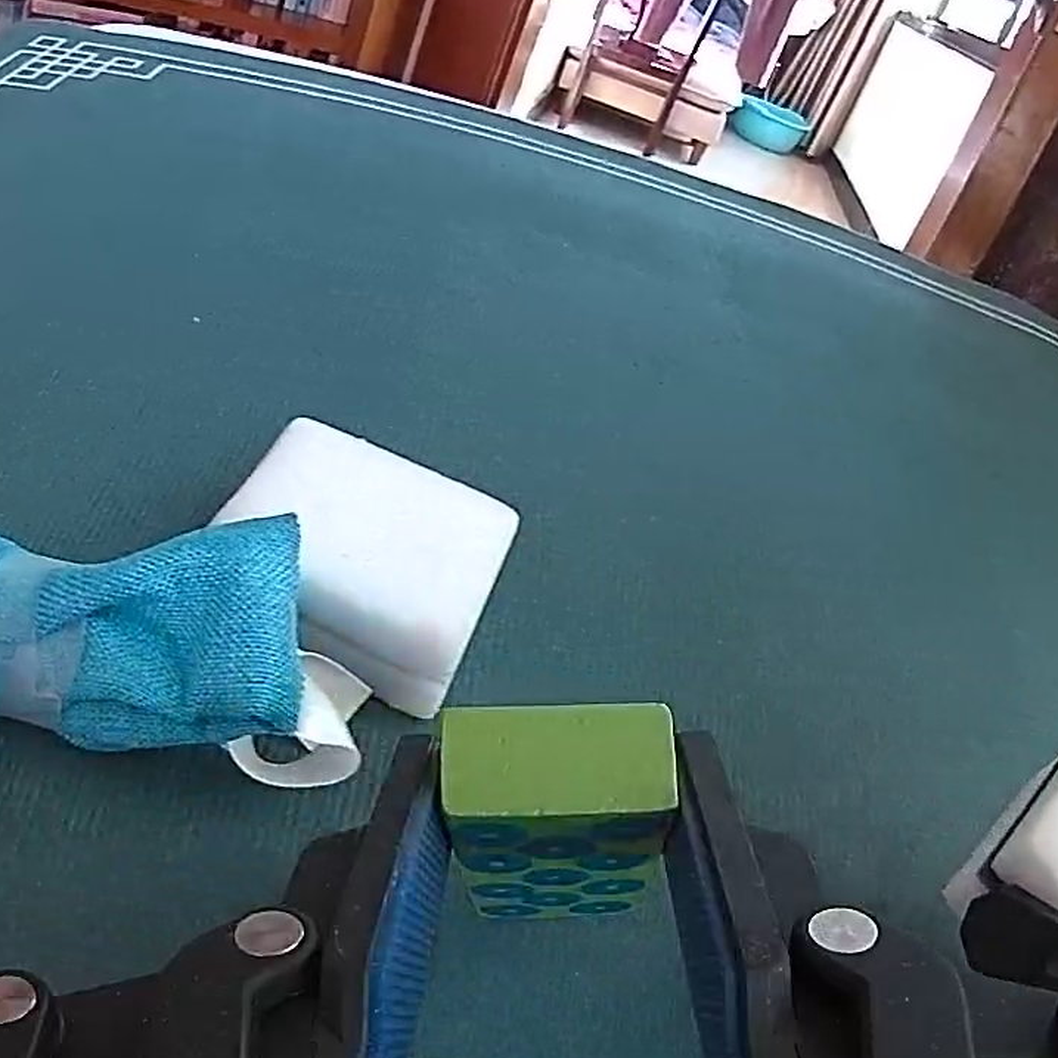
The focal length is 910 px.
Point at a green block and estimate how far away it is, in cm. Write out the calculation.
Position in the image: (561, 800)
Opposite edges: (444, 813), (674, 809)
Span in the image = sqrt((674 - 444)**2 + (813 - 809)**2) = 230 px
Actual span ~ 2.8 cm
Depth = focal length * actual span / span in the image = 910 * 2.8 / 230 = 11.1 cm
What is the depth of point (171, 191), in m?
0.312
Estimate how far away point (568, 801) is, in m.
0.106
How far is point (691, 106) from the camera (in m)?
3.051
